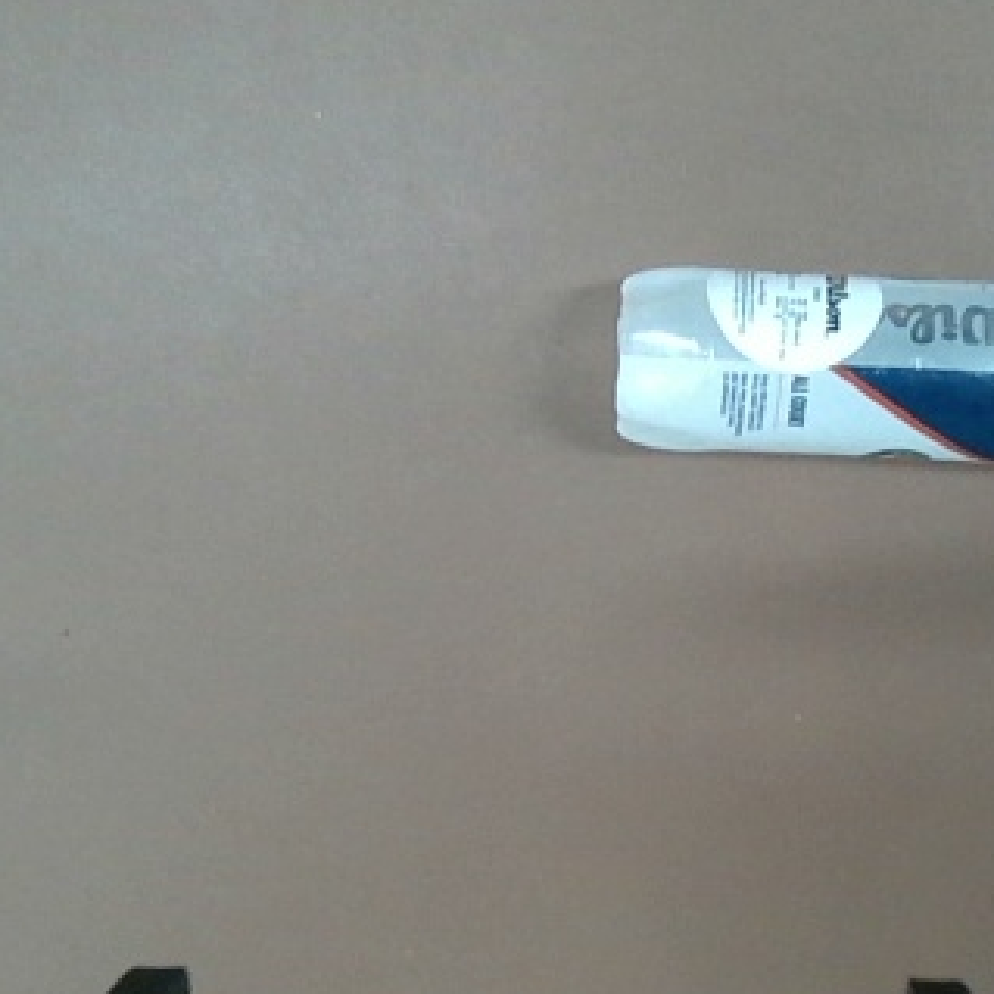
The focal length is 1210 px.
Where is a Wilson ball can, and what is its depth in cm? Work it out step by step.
Position in the image: (889, 369)
Endpoints: (888, 456), (895, 278)
Span in the image = √((895 - 888)² + (456 - 278)²) = 178 px
Physical span ≈ 7.1 cm
Depth = focal length · physical span / span in the image = 1210 · 7.1 / 178 = 48.3 cm
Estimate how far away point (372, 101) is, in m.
0.520
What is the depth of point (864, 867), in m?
0.608
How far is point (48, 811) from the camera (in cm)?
61.0
